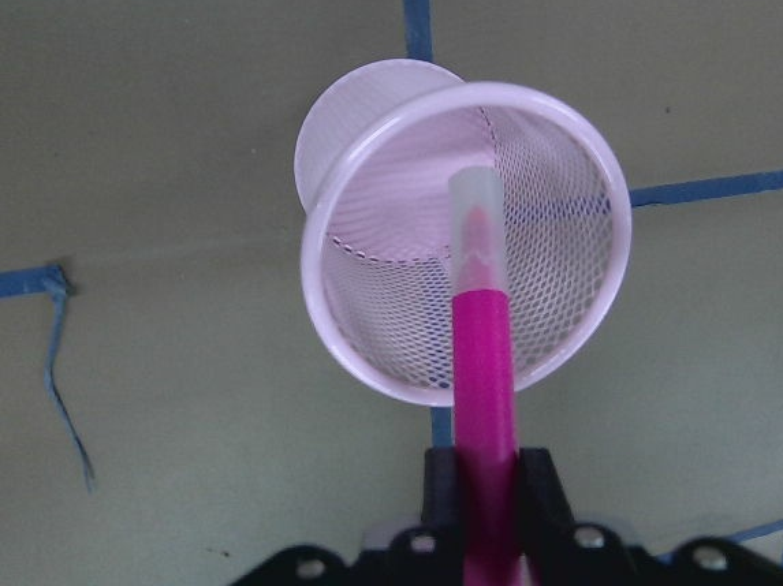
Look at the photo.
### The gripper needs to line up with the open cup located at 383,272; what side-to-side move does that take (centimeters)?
3.5 left

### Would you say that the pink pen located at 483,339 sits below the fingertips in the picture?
no

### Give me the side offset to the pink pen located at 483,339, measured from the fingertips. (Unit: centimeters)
0.1 left

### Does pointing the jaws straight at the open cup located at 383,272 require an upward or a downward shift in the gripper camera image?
up

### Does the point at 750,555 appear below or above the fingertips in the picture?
below

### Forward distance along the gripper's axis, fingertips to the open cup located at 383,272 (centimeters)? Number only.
9.5

